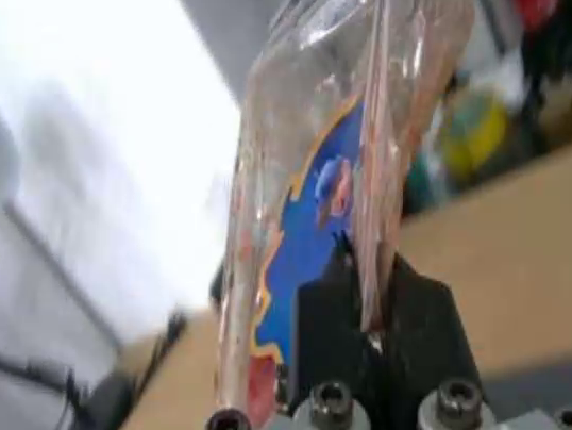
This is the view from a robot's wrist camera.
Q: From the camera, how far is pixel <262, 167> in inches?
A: 6.3
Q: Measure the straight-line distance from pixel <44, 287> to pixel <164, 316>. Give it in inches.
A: 9.5
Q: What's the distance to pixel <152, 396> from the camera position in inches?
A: 34.5
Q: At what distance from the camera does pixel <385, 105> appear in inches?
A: 5.0
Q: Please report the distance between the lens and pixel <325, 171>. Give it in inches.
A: 5.7
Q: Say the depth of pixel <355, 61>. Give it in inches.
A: 5.6
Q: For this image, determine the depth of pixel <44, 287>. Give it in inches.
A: 41.2
